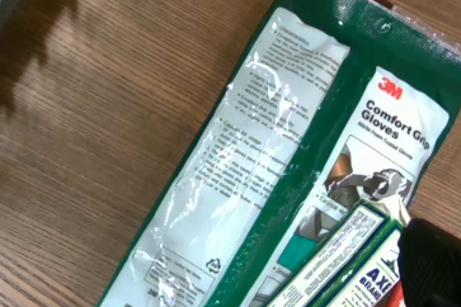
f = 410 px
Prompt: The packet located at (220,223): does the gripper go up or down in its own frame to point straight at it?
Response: Down.

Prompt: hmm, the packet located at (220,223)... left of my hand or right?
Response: Right.

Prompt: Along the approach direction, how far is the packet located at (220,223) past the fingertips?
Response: ~106 mm.

